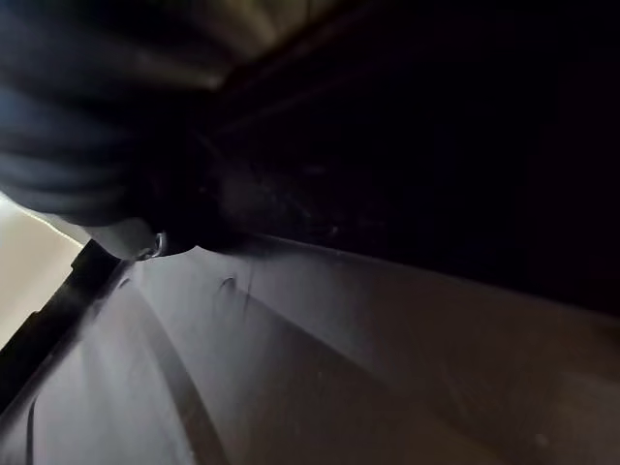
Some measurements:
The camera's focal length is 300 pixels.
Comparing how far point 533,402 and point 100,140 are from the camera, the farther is point 100,140.
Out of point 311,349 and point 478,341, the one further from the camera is point 311,349.
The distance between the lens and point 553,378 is 6 cm.
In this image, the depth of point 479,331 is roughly 8 cm.
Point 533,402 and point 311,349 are 6 cm apart.
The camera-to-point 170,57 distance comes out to 8 cm.
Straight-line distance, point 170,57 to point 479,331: 11 cm.
